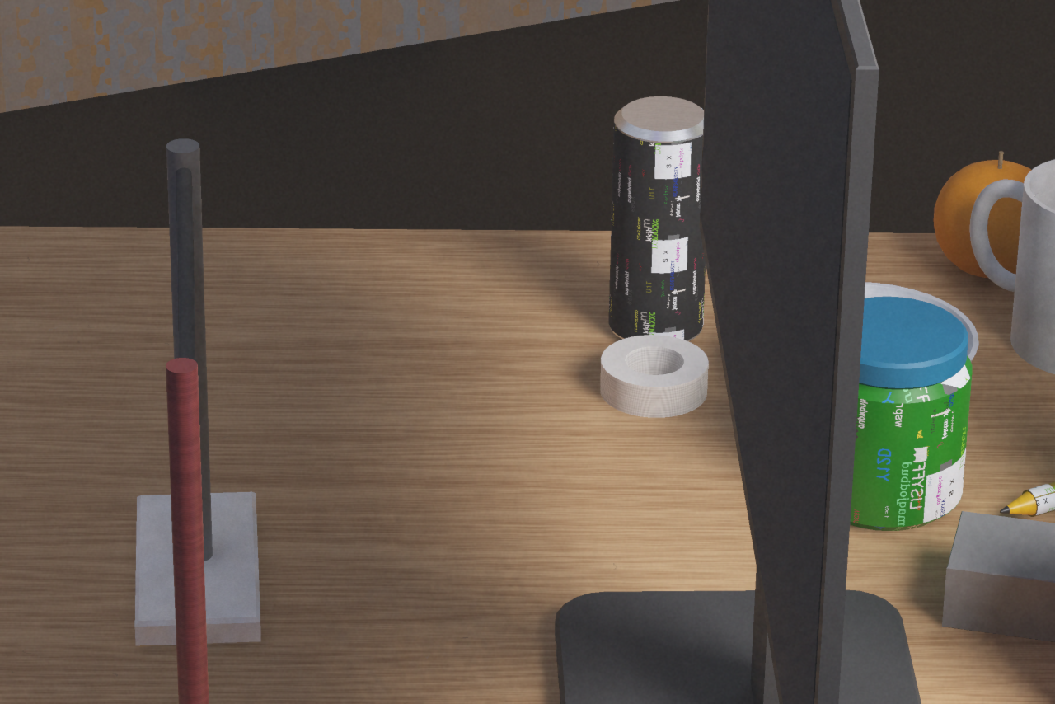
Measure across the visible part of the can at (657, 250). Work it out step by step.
True span ≈ 13.2 cm
Edge pixels: (655, 334), (662, 96)
Apparent span = √((662 − 655)² + (334 − 96)²) = 238 px
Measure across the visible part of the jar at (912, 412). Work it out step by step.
True span ≈ 11.8 cm
Edge pixels: (905, 529), (920, 300)
Apparent span = √((920 − 905)² + (529 − 300)²) = 229 px
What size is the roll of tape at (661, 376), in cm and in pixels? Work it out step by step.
True span ≈ 5.7 cm
Edge pixels: (601, 374), (707, 378)
Apparent span = √((707 − 601)² + (378 − 374)²) = 106 px
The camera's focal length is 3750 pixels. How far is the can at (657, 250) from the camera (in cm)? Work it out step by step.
Distance = focal length × true span / apparent span = 3750 × 13.2 / 238 = 208.0 cm
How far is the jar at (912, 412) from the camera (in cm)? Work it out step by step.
Distance = focal length × true span / apparent span = 3750 × 11.8 / 229 = 193.2 cm
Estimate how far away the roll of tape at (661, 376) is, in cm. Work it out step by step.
Distance = focal length × true span / apparent span = 3750 × 5.7 / 106 = 201.7 cm
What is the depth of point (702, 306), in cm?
208.8
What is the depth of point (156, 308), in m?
2.12
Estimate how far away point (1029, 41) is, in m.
4.56
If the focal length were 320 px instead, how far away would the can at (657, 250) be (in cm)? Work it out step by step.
Distance = focal length × true span / apparent span = 320 × 13.2 / 238 = 17.7 cm
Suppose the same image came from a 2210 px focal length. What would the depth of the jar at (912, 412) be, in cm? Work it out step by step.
Distance = focal length × true span / apparent span = 2210 × 11.8 / 229 = 113.9 cm
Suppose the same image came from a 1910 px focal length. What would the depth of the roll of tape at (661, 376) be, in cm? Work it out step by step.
Distance = focal length × true span / apparent span = 1910 × 5.7 / 106 = 102.7 cm
